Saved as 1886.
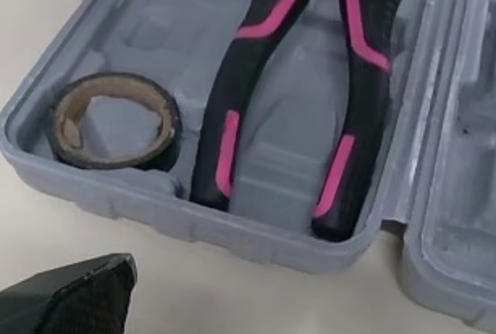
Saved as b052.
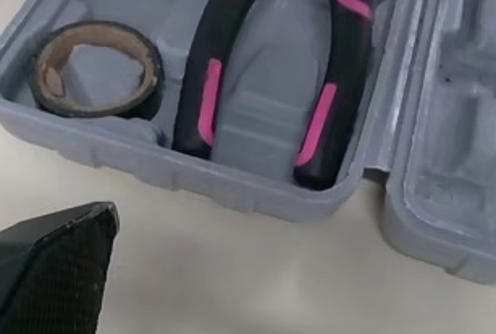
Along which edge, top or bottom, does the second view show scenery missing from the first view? bottom
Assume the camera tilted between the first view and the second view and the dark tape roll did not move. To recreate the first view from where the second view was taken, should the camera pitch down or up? up
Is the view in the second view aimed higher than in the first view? no
